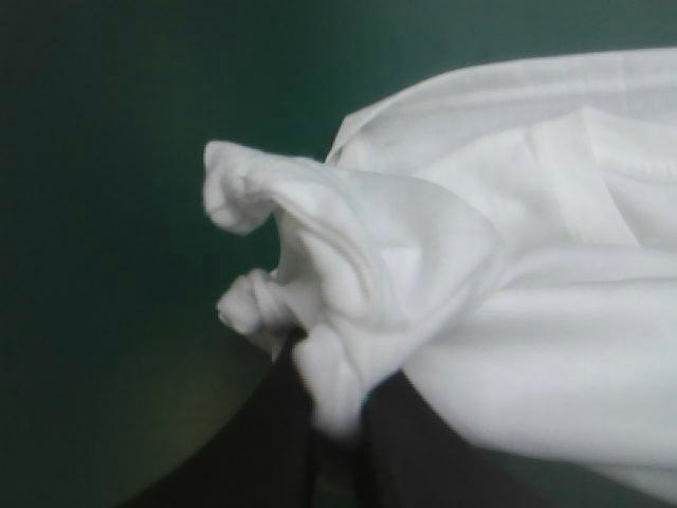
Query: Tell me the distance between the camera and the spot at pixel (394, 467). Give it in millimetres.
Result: 67
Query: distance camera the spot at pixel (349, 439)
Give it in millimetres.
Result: 94
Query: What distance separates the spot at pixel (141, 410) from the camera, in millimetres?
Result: 280
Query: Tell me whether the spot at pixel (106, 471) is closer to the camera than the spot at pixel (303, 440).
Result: No.
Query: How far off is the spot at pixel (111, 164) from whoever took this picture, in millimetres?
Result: 308
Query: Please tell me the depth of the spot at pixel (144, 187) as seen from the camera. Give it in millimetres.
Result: 302
